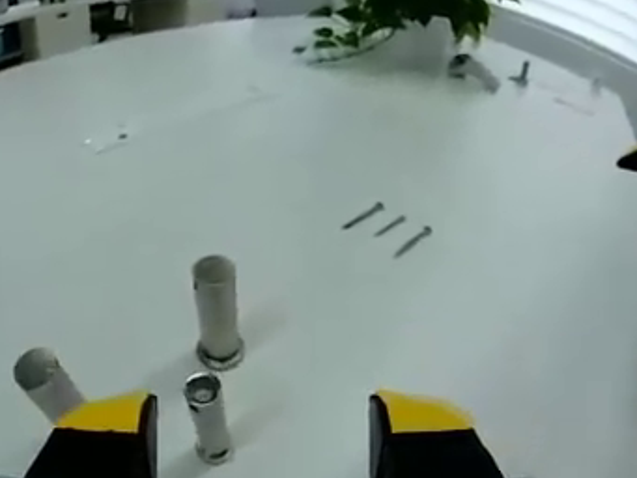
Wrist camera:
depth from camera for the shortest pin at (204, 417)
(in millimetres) 130
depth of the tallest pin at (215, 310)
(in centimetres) 17.6
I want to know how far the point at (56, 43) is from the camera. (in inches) 77.1
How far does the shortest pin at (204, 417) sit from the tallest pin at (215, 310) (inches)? 2.2
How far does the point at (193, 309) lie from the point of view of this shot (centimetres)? 22.9
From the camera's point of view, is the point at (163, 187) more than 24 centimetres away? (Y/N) Y
